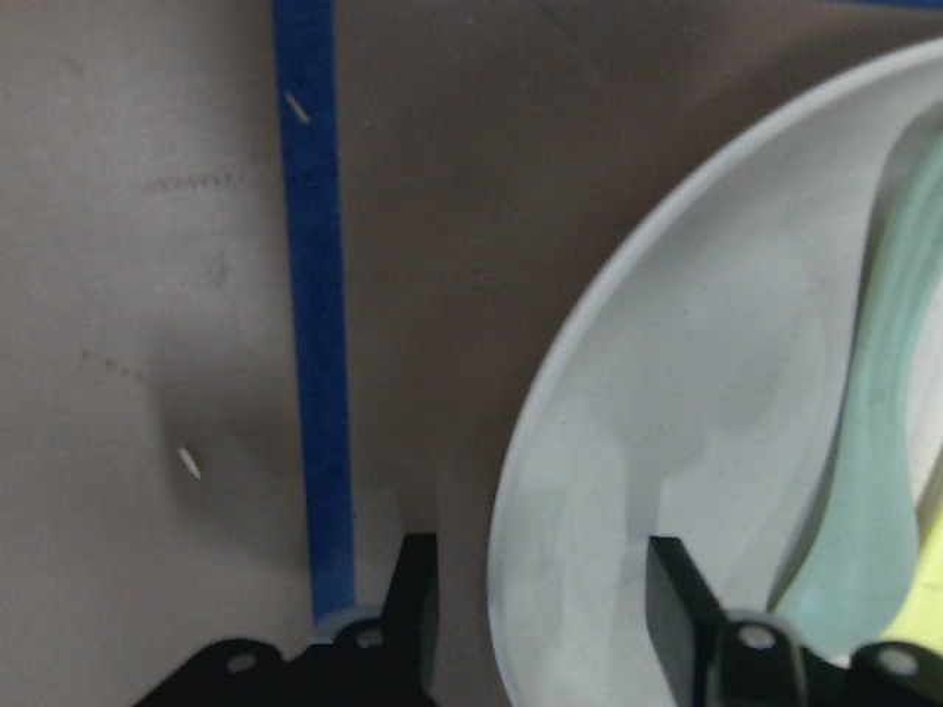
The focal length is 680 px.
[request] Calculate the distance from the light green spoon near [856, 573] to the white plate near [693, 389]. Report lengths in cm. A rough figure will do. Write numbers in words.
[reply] eight centimetres
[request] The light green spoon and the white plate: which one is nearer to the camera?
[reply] the white plate
